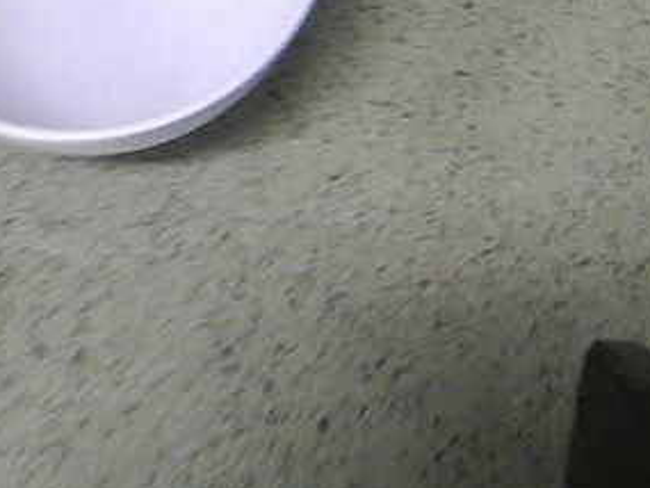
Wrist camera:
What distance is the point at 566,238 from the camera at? approx. 33.9 cm
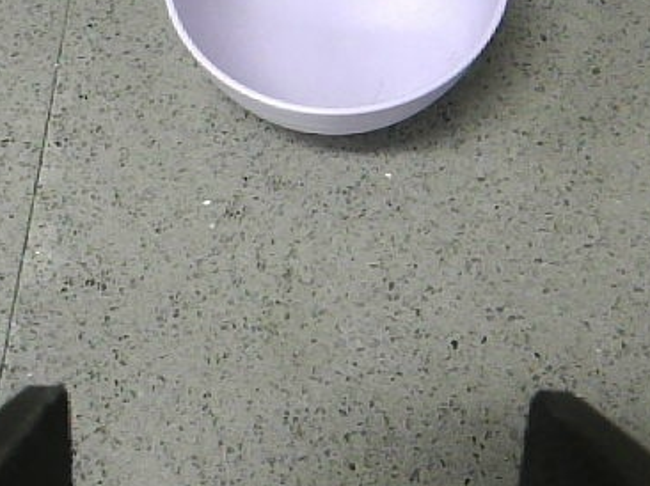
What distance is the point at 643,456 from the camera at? approx. 10.0 cm
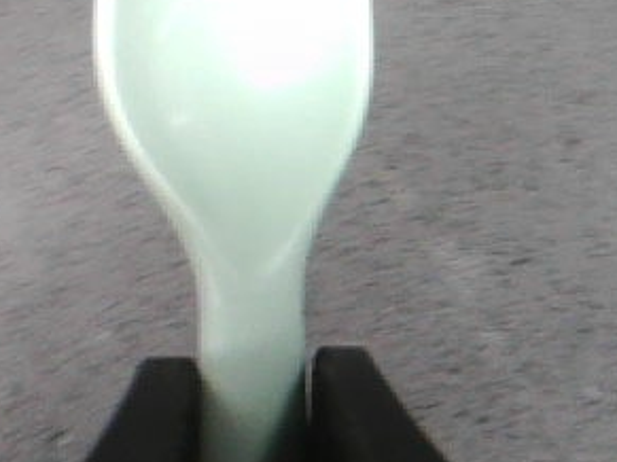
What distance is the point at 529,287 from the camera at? approx. 45.4 cm
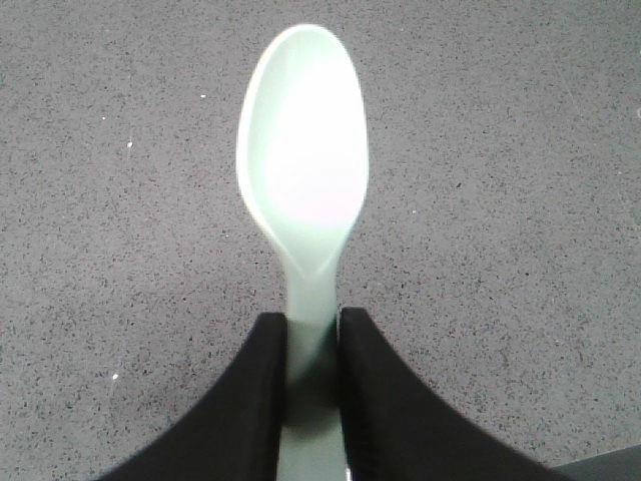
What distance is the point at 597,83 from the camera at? approx. 53.3 cm
